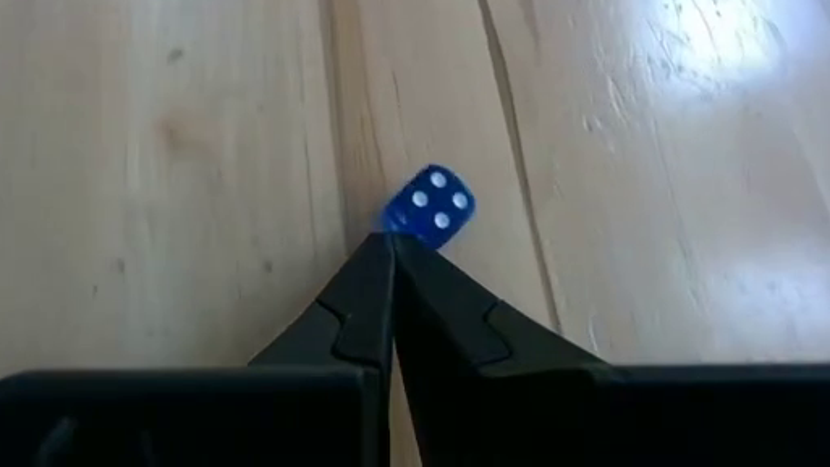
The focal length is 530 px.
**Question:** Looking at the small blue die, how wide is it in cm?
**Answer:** 1.6 cm

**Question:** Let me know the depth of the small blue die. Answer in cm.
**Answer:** 10.6 cm

